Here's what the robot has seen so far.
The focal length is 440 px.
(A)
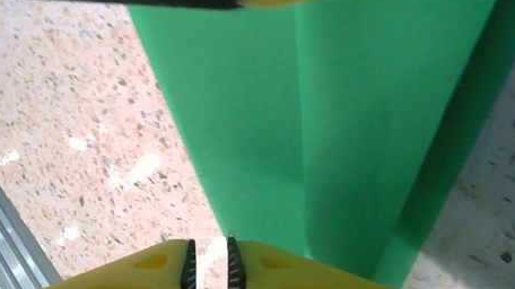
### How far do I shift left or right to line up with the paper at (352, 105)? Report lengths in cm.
right by 3.2 cm

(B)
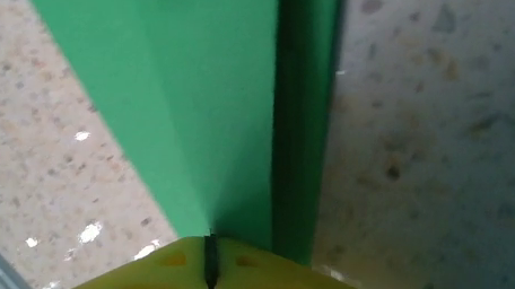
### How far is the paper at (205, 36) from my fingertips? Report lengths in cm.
4.7 cm

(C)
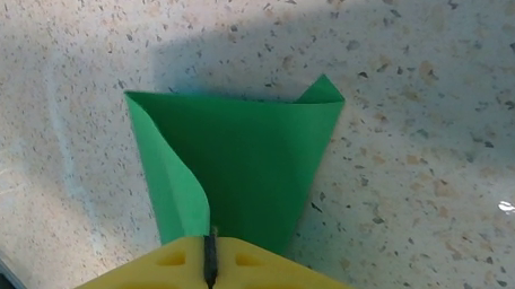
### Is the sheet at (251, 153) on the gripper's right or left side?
right

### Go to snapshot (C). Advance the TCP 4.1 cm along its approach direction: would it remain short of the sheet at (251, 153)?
yes

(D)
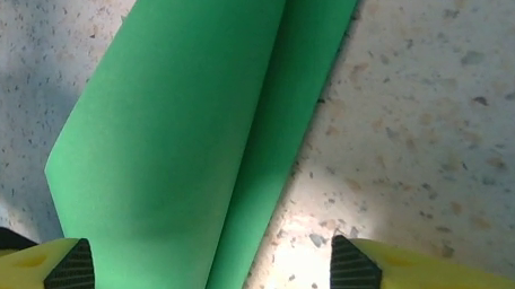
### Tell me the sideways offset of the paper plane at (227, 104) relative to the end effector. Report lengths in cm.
right by 0.3 cm

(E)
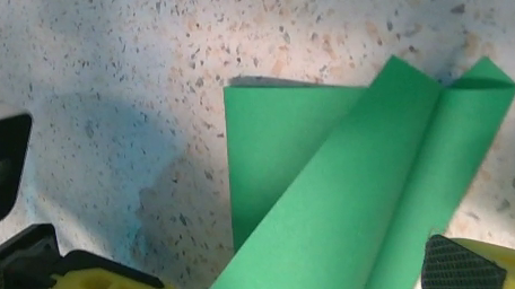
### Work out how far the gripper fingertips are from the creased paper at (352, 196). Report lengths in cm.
4.0 cm

